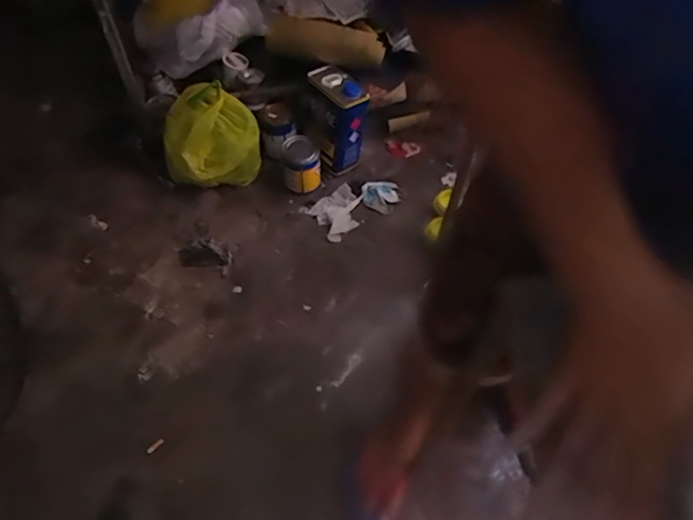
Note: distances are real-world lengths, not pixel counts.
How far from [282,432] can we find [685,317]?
91.9 centimetres

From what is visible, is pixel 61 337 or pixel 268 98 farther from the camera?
pixel 268 98

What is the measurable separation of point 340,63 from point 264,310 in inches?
27.91

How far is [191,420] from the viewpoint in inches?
44.01

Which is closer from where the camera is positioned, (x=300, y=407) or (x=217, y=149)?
(x=300, y=407)

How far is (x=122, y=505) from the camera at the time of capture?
39.54 inches

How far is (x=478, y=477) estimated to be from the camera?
3.318ft

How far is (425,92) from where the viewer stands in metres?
1.654

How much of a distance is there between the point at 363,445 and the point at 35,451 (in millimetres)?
645

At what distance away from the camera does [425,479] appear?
1004 mm

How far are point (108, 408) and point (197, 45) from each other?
956 mm

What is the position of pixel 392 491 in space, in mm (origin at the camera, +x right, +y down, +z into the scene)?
(87, 438, 994)

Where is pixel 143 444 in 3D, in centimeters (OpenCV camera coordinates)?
(-41.7, 37.9, 108.1)

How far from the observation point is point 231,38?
147.5 cm

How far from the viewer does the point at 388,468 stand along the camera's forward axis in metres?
1.013

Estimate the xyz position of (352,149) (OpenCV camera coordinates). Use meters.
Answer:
(0.018, -0.313, 1.490)

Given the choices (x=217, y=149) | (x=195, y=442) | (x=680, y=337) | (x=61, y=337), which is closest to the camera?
(x=680, y=337)

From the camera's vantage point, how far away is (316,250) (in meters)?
1.369

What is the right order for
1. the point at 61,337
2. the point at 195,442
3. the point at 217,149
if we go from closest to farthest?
the point at 195,442
the point at 61,337
the point at 217,149

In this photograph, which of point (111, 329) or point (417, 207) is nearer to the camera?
point (111, 329)

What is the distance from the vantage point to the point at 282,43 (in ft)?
4.850

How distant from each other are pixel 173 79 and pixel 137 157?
24.9cm

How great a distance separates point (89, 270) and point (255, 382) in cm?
51.9
